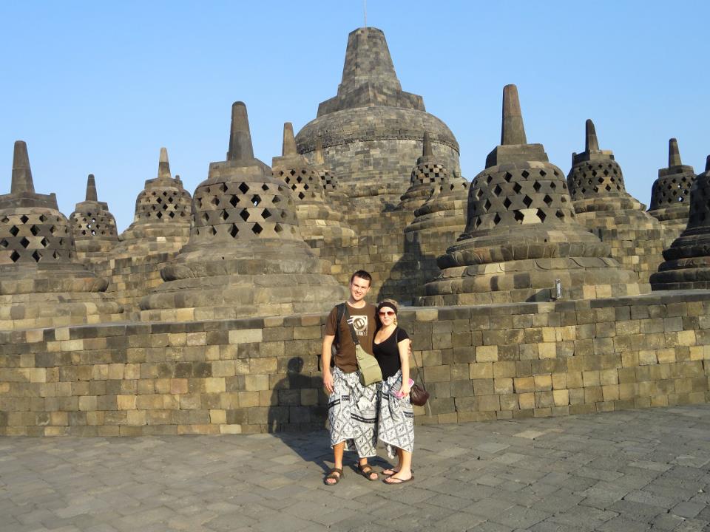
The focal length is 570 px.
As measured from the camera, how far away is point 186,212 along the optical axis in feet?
67.0

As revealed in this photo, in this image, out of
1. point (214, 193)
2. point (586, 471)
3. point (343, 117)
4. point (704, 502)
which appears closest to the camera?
point (704, 502)

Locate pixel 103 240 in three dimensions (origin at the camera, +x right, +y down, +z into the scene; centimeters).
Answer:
(-1021, -104, 2322)

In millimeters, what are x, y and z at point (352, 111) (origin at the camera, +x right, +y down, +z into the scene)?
(-135, -8074, 29766)

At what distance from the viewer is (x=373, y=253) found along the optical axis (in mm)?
14273

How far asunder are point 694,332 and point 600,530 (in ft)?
15.0

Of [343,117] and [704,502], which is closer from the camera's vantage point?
[704,502]

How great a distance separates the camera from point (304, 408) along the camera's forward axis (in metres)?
6.45

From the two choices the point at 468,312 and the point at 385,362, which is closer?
the point at 385,362

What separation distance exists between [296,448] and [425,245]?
9119 mm

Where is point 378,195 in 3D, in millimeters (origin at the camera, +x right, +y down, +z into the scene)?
(1086, -3292, 26625)

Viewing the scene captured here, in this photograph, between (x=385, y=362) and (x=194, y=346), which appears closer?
(x=385, y=362)

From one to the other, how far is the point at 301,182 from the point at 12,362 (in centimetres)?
1215

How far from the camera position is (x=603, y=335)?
264 inches

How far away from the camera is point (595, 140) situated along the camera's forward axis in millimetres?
18781

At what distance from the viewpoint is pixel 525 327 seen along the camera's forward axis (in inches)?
259

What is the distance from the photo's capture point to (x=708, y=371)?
6.97m

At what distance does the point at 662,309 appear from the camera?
22.7ft

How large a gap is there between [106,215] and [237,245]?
17950 millimetres

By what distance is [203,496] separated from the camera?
4.34m

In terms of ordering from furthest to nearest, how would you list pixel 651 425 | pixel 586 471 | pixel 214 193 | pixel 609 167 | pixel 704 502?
pixel 609 167 → pixel 214 193 → pixel 651 425 → pixel 586 471 → pixel 704 502

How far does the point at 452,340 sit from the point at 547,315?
1159 mm

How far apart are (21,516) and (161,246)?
15.5 meters
